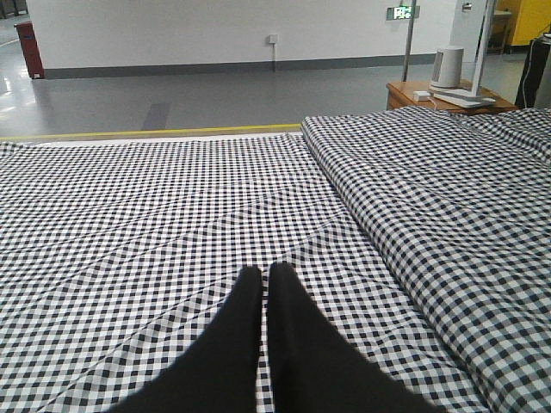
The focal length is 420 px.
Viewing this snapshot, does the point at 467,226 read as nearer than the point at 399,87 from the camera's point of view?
Yes

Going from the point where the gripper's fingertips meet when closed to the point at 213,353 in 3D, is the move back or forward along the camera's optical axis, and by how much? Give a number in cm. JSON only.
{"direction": "back", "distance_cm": 4.6}

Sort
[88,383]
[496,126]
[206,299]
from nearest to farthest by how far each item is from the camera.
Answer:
[88,383] < [206,299] < [496,126]

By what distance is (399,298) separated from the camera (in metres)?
0.75

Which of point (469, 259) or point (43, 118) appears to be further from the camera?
point (43, 118)

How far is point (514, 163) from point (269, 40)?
4.03m

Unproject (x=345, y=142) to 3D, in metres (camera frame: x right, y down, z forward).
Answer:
(0.231, -0.137, 1.248)

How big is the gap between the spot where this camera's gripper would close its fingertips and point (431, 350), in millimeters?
624

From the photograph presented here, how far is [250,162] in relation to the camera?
4.292 ft

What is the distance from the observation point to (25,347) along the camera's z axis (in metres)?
0.68

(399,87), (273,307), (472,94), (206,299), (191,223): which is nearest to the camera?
(273,307)

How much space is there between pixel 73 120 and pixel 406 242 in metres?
3.28

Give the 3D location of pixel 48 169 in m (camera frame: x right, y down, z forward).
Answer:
(-0.658, -0.058, 1.294)

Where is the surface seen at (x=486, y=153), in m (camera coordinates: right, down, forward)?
(0.559, -0.090, 1.093)

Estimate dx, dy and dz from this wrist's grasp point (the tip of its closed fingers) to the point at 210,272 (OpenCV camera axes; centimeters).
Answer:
(-11.1, 13.4, 71.5)

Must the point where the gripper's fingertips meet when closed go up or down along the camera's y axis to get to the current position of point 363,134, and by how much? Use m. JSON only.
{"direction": "up", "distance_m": 0.194}

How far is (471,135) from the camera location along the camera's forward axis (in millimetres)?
1202

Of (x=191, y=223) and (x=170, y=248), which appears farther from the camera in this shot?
(x=191, y=223)

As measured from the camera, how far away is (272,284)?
10.1 centimetres

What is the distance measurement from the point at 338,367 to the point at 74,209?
3.672 ft

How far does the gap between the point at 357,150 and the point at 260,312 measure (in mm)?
1132

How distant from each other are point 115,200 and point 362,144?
0.70 meters

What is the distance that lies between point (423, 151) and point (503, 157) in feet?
0.61

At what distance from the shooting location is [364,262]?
0.85 meters

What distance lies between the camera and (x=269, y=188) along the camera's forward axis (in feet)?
3.75

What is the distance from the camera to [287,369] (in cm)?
7.1

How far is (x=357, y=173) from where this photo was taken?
1.05 metres
